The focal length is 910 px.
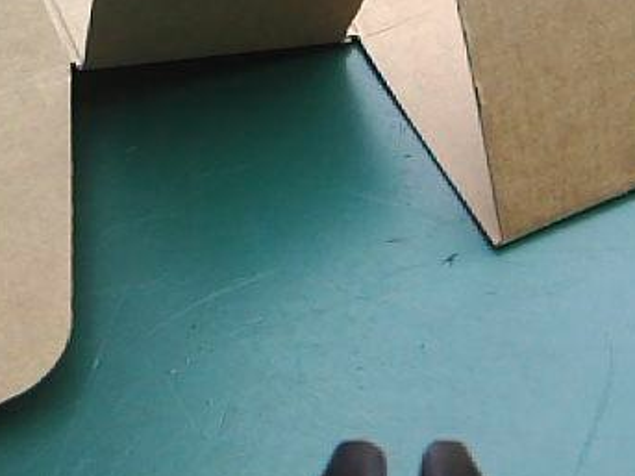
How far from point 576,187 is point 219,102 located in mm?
125

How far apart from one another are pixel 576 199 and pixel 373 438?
0.101 m

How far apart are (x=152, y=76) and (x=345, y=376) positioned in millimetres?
135

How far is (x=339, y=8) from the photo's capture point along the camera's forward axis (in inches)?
12.30

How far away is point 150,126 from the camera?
0.316m

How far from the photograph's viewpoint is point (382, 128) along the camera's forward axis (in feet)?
1.027

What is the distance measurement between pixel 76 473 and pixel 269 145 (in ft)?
0.400

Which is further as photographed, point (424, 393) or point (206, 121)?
point (206, 121)

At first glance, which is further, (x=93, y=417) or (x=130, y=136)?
(x=130, y=136)

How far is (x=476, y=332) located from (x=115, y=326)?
0.106 m

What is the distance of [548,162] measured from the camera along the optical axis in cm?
27.5

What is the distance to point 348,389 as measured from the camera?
0.847 feet

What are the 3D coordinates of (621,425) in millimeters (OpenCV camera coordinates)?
(84, 52, 248)

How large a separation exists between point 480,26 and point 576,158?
55 millimetres

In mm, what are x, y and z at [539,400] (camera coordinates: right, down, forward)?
(63, 46, 254)

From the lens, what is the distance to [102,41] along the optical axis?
292 mm

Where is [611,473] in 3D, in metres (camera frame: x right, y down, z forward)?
(0.080, 0.064, 0.241)

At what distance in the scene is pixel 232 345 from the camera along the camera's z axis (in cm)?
26.8

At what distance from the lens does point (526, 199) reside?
10.91 inches

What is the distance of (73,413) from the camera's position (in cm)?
25.8
